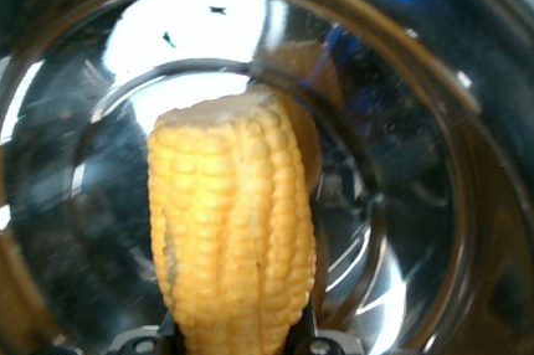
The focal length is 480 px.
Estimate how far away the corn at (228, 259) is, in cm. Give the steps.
Actual size ≈ 4.1 cm
Edges: (153, 259), (314, 259)
Size in the image = 314 − 153 = 161 px
Distance = focal length × actual size / size in the image = 480 × 4.1 / 161 = 12.2 cm
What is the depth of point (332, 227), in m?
0.195
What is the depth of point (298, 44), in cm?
16.3
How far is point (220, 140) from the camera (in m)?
0.111
